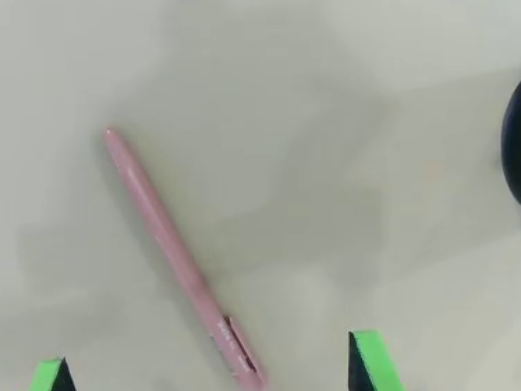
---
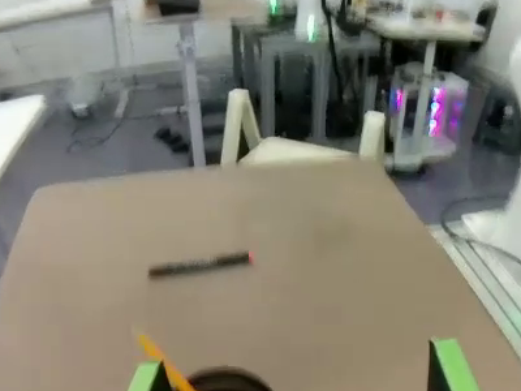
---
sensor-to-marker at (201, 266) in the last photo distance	586 mm.
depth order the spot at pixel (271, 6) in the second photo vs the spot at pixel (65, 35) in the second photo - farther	The spot at pixel (65, 35) in the second photo.
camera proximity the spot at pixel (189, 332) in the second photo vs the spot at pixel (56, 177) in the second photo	The spot at pixel (189, 332) in the second photo.
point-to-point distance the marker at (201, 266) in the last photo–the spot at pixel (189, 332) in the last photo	107 mm.
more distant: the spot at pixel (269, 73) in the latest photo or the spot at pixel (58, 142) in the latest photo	The spot at pixel (58, 142) in the latest photo.
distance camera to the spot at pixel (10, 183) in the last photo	2734 mm.
